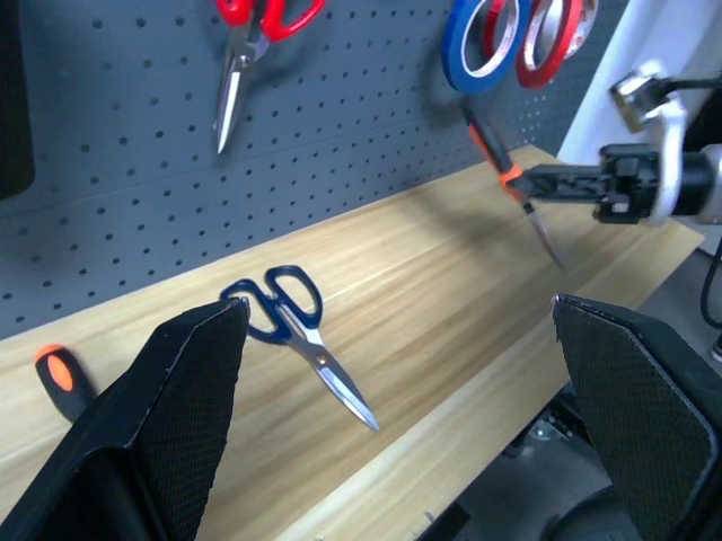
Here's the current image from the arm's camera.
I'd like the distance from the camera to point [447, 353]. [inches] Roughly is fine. 15 in.
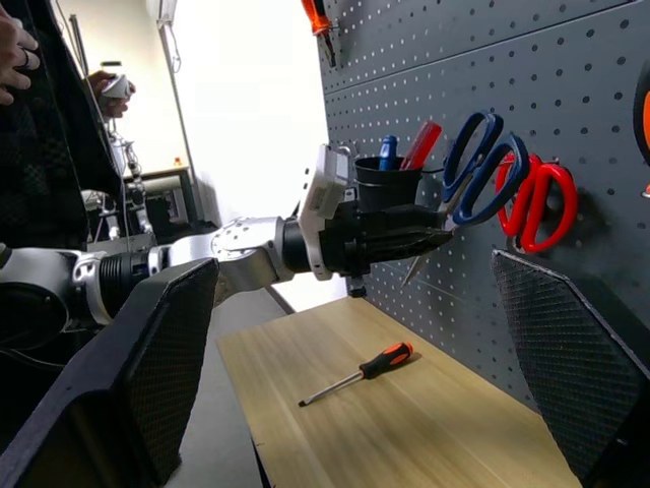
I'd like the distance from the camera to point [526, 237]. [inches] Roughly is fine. 14 in.
